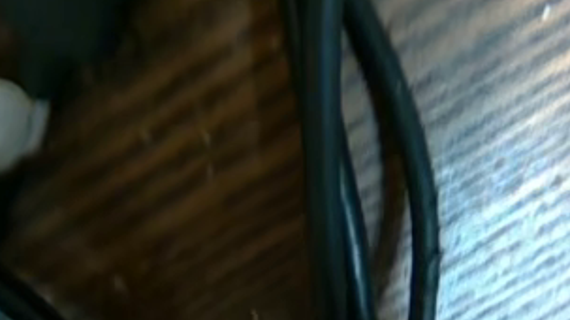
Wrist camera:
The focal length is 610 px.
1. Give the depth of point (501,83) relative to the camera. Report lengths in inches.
2.9
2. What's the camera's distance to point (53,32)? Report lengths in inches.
2.6
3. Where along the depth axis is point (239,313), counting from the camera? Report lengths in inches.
3.3
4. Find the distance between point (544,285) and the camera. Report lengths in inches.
3.3
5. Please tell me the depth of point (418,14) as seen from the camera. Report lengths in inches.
2.8
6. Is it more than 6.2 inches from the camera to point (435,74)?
No
